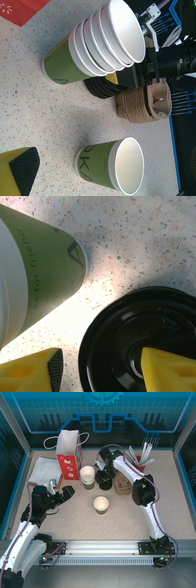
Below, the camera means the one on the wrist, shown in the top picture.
Tell me how far the end effector's fingertips are from the cup seen at <105, 167>.
a: 16.6 cm
b: 26.4 cm
a
